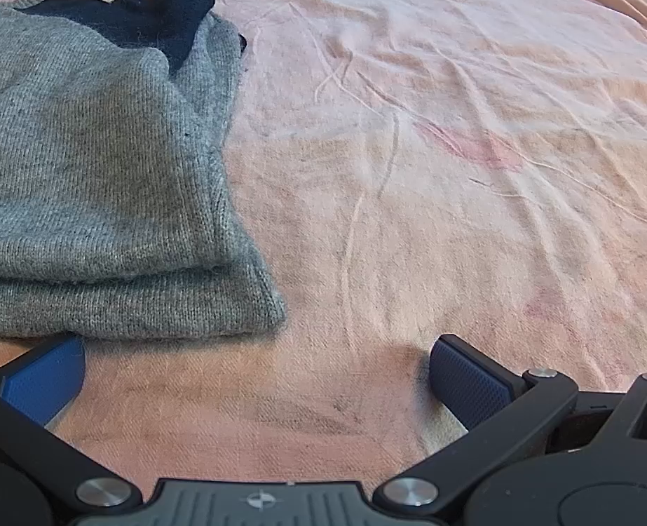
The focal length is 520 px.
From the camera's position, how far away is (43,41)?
0.668 ft

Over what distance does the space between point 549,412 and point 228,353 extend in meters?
0.09

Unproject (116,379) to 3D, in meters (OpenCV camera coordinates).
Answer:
(-0.055, 0.032, 0.131)

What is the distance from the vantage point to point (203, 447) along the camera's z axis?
0.12m

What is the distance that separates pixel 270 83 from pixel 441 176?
0.346ft

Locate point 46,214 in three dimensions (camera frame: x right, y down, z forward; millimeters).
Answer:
(-85, -14, 145)

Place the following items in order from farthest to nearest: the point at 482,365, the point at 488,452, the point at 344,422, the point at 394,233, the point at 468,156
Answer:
the point at 468,156, the point at 394,233, the point at 344,422, the point at 482,365, the point at 488,452

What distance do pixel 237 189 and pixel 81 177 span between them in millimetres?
59

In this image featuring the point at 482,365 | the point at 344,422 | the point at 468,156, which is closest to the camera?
the point at 482,365

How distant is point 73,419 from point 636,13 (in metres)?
0.59

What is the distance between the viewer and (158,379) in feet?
0.44

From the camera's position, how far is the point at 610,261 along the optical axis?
0.582 ft

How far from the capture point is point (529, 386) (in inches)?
3.56

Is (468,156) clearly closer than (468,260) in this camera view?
No

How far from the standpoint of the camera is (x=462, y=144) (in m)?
0.23

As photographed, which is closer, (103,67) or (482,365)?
(482,365)

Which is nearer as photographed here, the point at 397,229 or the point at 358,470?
the point at 358,470

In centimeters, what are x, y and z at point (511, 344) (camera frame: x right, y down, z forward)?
(5.8, 2.5, 15.2)

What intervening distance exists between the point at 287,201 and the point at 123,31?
0.459 feet

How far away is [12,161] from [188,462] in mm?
120

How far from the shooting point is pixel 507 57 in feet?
1.01

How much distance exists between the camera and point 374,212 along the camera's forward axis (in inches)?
7.48

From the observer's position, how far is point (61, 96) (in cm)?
18.0
